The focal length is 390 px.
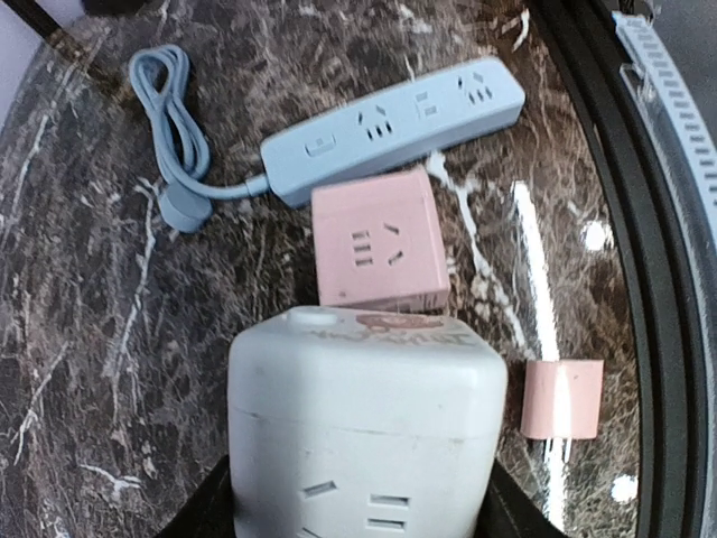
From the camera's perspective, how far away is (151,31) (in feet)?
1.143

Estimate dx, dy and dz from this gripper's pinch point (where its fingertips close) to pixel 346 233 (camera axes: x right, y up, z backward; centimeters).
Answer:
(-0.4, 7.1, -8.4)

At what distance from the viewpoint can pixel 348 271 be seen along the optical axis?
172 mm

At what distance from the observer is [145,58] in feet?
0.953

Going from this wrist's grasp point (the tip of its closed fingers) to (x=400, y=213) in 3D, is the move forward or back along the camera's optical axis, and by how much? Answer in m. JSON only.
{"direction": "forward", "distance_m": 0.081}

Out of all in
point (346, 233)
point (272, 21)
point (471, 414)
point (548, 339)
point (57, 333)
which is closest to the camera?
point (471, 414)

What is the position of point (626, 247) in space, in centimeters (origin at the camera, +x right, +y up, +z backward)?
(17.8, 1.5, -20.2)

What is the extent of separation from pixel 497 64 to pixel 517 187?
0.085 m

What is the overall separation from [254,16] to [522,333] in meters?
0.362

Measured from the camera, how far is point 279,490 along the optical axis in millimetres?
68

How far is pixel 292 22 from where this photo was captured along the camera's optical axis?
0.986 feet

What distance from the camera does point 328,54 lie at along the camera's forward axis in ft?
0.922

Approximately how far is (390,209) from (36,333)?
34.4 cm

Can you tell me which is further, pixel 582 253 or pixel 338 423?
pixel 582 253

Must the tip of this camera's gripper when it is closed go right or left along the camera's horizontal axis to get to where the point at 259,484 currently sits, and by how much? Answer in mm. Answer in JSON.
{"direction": "left", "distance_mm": 21}

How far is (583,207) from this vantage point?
214 mm

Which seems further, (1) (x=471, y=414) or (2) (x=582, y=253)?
(2) (x=582, y=253)

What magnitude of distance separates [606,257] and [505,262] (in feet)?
0.228

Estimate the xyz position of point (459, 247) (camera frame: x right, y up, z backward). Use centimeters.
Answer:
(6.6, 1.4, -22.5)

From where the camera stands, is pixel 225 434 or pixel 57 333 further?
pixel 57 333

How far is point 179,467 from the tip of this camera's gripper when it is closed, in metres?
0.196

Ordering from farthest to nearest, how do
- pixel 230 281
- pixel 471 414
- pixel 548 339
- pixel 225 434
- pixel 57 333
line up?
pixel 57 333 → pixel 230 281 → pixel 225 434 → pixel 548 339 → pixel 471 414

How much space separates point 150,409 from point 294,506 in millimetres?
221

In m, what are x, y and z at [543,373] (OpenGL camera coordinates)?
(0.099, -0.053, -0.175)

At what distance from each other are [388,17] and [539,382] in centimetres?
30.1

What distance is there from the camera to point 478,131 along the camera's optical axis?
229mm

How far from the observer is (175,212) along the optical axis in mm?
233
